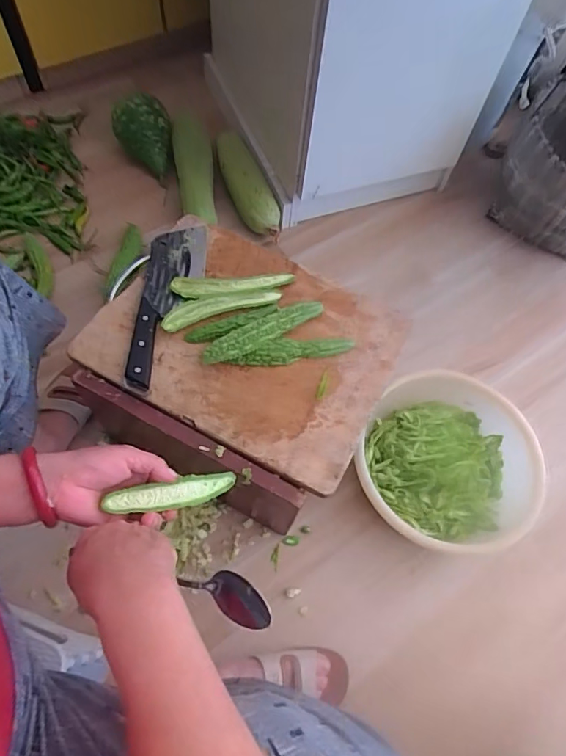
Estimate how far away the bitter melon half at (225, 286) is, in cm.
69.5
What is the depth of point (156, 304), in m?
0.67
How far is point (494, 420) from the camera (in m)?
0.75
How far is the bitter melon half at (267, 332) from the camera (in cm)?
65.6
